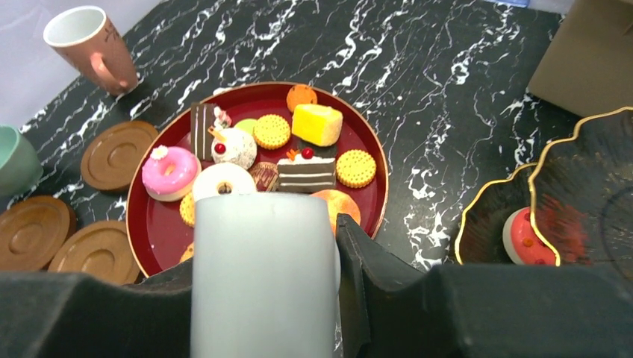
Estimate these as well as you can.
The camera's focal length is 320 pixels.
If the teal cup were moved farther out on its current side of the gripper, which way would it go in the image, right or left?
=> left
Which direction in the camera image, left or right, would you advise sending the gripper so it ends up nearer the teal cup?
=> left
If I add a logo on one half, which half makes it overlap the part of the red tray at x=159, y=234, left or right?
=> left
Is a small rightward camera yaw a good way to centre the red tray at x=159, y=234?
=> no
